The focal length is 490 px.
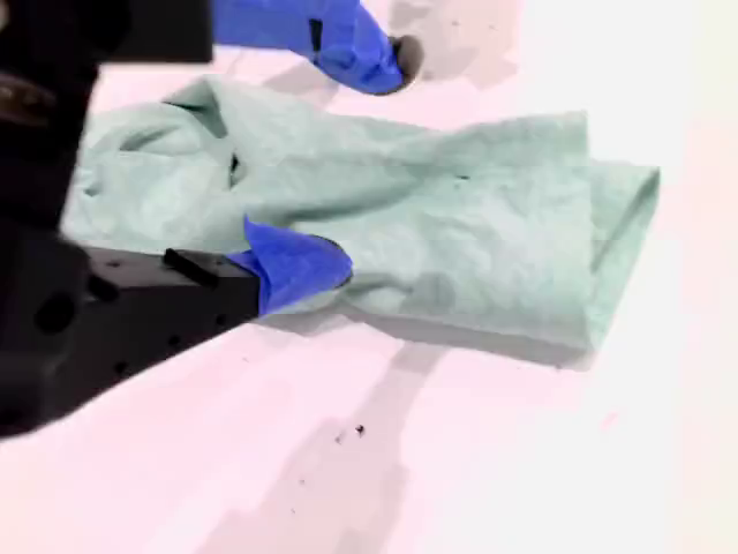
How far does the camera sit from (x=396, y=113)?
10.10 inches

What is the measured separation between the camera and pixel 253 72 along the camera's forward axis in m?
0.31

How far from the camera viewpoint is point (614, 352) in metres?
0.16

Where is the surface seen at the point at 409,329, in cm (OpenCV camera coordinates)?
(0.6, 2.6, 18.7)

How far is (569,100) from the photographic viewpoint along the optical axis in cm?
22.7

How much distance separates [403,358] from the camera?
0.597 ft

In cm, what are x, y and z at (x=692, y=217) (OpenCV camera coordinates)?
(10.6, -1.9, 18.0)

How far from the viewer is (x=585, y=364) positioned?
0.16 metres

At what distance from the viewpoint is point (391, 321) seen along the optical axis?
19.1 centimetres

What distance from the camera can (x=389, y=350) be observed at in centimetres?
18.5

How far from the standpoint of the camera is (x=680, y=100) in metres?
0.21
